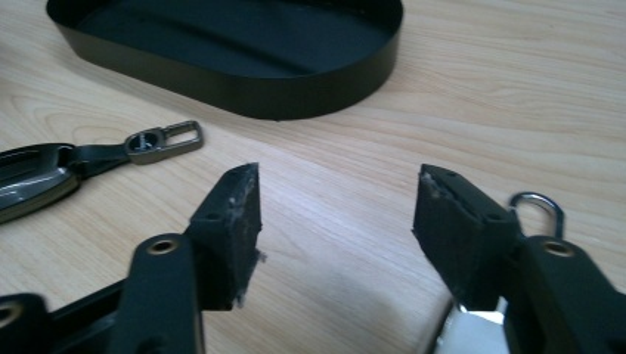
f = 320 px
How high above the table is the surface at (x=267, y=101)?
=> 1.5 centimeters
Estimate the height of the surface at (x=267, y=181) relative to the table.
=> 0.0 centimeters
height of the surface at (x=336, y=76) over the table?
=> 2.6 centimeters
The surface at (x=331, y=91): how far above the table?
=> 1.7 centimeters
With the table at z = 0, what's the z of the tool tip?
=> 3.8 centimeters
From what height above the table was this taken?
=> 13.0 centimeters
